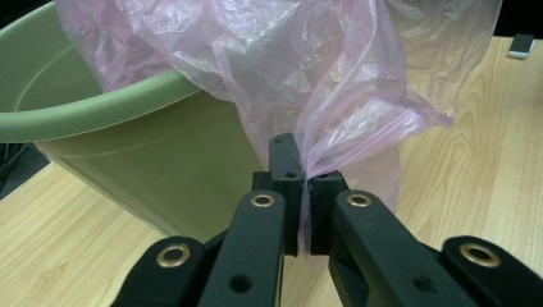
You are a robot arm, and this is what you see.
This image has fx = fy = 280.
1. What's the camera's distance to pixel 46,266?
11.5 inches.
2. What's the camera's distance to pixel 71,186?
14.5 inches.
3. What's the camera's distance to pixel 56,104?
8.3 inches.
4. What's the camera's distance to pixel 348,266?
2.9 inches.
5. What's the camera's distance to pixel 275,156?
3.7 inches.
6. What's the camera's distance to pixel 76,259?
11.5 inches.
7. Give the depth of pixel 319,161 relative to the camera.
3.6 inches.
